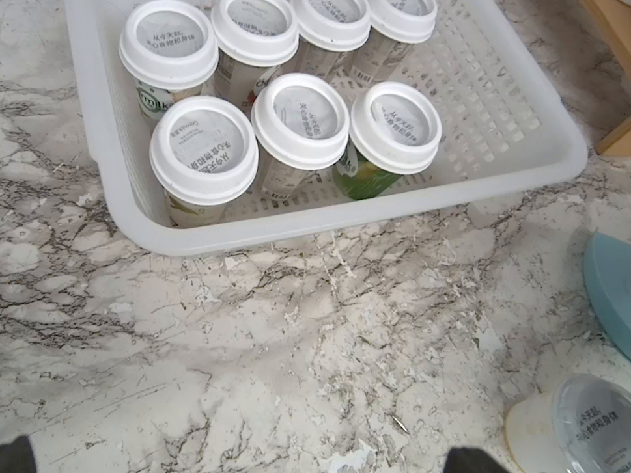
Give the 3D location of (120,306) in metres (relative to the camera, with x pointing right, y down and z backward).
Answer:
(-0.137, 0.047, -0.288)

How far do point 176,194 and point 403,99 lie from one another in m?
0.18

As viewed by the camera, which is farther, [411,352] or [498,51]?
[498,51]

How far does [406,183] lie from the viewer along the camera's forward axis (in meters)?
0.43

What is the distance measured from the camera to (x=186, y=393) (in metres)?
0.28

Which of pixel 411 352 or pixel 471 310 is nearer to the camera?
pixel 411 352

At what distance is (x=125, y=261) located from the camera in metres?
0.30

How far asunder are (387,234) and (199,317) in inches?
7.06

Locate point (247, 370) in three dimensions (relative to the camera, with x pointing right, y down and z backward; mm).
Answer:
(-49, 87, -305)

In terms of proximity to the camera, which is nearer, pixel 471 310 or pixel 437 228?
pixel 471 310

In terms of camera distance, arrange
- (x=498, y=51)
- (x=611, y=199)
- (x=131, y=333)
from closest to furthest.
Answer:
1. (x=131, y=333)
2. (x=498, y=51)
3. (x=611, y=199)

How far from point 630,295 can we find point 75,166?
480 mm

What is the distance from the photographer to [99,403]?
0.26 m

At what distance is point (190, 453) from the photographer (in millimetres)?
270

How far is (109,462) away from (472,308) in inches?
11.79

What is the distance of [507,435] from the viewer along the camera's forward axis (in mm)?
350

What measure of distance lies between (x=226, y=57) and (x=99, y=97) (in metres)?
0.12

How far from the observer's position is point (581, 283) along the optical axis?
0.46 meters

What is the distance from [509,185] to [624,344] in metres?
0.20

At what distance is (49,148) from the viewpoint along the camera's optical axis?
0.32 m

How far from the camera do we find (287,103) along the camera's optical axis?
0.30 meters

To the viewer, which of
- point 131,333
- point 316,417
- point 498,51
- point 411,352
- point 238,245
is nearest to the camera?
point 238,245

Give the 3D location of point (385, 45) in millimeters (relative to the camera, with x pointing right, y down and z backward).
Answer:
(58, -159, -401)
